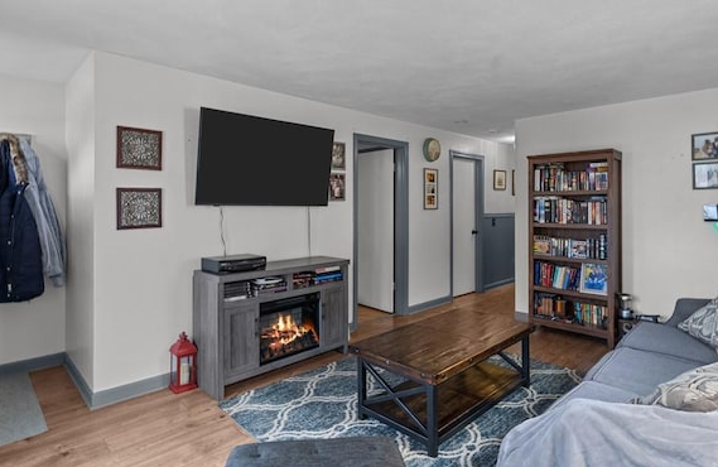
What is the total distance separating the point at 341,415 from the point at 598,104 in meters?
3.73

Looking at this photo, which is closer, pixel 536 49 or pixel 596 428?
pixel 596 428

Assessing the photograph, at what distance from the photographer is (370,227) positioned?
5.52 meters

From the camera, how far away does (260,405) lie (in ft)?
9.34

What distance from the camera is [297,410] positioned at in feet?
9.03

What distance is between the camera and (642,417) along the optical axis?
1.17m

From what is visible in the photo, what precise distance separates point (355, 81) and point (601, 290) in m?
3.02

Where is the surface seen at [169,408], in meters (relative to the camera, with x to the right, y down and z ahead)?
(-1.24, 1.14, 2.86)

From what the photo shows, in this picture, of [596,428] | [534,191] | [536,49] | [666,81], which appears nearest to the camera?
[596,428]

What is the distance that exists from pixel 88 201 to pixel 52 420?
1394 mm

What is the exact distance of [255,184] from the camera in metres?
3.46

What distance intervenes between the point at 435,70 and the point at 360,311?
3.26 metres

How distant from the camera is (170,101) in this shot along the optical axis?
3.14 meters

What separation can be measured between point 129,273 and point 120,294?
0.15 metres

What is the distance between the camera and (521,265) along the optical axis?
190 inches

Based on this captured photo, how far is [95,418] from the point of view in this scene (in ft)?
8.96

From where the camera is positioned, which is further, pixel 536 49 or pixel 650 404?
pixel 536 49

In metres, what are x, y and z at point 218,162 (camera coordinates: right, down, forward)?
(-1.05, -0.54, 3.22)

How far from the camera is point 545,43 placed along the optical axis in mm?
2599

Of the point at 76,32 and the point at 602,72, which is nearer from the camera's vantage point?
the point at 76,32

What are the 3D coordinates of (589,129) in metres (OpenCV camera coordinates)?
(2.37, -1.07, 4.28)

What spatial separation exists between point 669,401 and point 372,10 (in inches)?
82.4

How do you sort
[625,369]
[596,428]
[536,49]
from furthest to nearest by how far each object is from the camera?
[536,49] > [625,369] > [596,428]
